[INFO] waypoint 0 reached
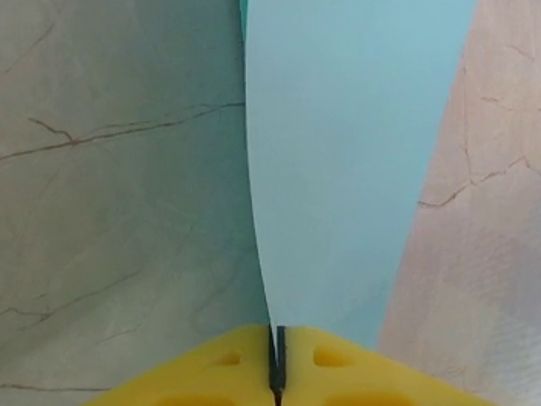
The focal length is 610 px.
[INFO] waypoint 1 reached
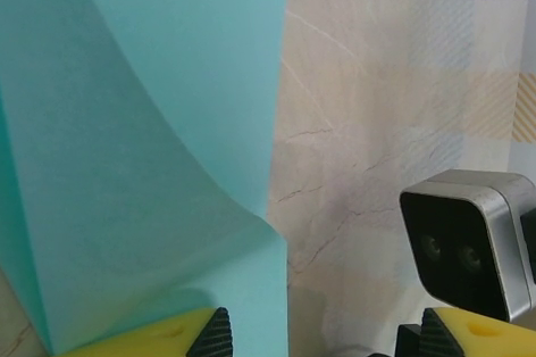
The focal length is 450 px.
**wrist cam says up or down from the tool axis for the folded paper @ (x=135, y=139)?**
Up.

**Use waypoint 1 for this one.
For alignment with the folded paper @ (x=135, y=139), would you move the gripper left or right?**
Left.

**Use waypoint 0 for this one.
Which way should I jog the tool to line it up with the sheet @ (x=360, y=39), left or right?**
Right.

